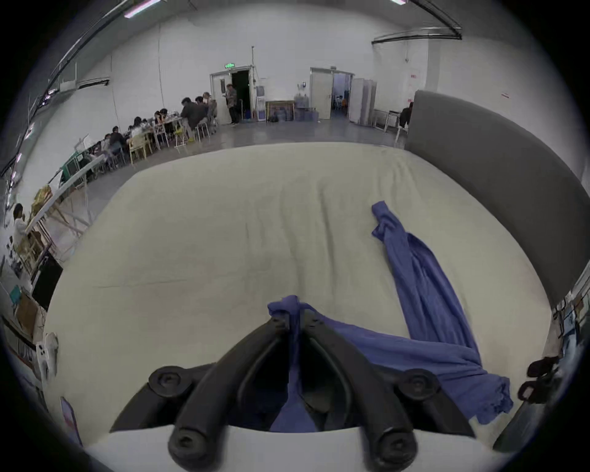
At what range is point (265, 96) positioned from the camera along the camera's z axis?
482.1 centimetres

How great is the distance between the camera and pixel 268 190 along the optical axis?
520 millimetres

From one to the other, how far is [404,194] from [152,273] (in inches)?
30.41

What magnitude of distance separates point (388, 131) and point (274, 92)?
4389 millimetres

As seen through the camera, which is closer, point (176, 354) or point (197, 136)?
point (176, 354)

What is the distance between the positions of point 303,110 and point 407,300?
640.0cm

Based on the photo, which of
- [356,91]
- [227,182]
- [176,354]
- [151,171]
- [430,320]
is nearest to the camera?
[176,354]

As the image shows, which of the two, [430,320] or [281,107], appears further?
[281,107]

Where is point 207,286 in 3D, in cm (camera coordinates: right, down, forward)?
(-15.8, 9.0, 28.4)

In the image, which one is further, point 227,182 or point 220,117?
point 220,117

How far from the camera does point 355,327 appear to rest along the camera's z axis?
23.1 centimetres

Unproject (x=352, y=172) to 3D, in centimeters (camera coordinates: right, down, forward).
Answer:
(22.7, -25.0, 63.1)

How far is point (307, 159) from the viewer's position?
0.727 meters

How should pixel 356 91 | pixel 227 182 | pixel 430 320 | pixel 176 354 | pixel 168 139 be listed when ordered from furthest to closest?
pixel 356 91 > pixel 168 139 > pixel 227 182 > pixel 430 320 > pixel 176 354

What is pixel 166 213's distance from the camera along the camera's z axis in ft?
1.475

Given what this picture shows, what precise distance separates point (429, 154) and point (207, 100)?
523.7 cm

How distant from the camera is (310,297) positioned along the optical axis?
274mm

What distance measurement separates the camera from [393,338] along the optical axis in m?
0.206

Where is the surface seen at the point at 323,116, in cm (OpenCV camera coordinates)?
(112.7, -473.7, 575.6)

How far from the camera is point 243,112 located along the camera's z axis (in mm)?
5330

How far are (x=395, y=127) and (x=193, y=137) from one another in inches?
305.58

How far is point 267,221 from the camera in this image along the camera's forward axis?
16.21 inches

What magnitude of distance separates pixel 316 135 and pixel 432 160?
3.360 m
